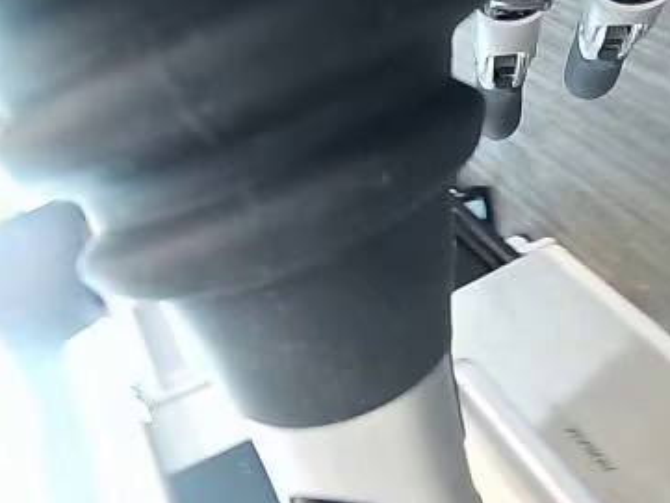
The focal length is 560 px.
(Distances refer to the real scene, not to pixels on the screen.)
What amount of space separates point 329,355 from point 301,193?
2.3cm

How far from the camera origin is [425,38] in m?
0.06

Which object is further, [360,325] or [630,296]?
[630,296]

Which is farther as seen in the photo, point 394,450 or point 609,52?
point 609,52

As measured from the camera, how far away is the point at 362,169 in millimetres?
61

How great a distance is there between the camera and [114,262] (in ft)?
0.22

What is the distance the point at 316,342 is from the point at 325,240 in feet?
0.05

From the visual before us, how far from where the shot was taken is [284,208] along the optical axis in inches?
2.42

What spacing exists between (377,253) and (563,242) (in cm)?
90.0

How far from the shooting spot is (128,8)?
5.3cm

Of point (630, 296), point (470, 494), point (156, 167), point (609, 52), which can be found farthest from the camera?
point (630, 296)

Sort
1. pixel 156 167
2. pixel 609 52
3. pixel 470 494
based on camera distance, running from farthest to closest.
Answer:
pixel 609 52, pixel 470 494, pixel 156 167

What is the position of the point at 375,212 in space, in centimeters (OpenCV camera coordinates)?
(0.5, -0.4, 6.3)

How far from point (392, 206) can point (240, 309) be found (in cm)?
2.3

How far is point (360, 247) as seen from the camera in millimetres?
66

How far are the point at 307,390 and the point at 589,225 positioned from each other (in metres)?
0.86

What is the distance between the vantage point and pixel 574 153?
32.83 inches

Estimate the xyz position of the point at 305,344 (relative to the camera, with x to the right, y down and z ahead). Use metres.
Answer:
(-0.004, 0.012, 0.071)

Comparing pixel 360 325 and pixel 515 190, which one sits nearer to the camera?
pixel 360 325

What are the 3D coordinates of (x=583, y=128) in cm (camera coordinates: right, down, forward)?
(36.2, -17.8, 81.1)

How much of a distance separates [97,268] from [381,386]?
3.9 cm

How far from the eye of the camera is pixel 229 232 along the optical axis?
0.210 feet

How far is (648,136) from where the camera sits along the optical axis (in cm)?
73.1
